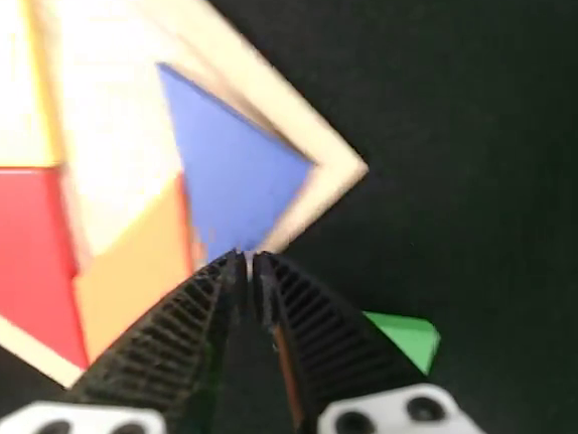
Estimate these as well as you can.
What distance is the spot at pixel 403,46 from the camera at, in cm?
=> about 12.6 centimetres
I need to know which is nearer the camera, the blue triangle seen at 230,165 or the spot at pixel 399,420.
=> the spot at pixel 399,420
Which is the closer of the two, the spot at pixel 497,296 or the spot at pixel 69,414?
=> the spot at pixel 69,414
From the camera's point of view, which is nearer: the spot at pixel 440,428 or the spot at pixel 6,317?
=> the spot at pixel 440,428
What's the depth of the spot at pixel 356,232 in this frame, in cm?
=> about 14.7 centimetres
Straight-line distance, the blue triangle seen at 230,165 to the spot at pixel 399,420, in cm?
=> about 7.8 centimetres
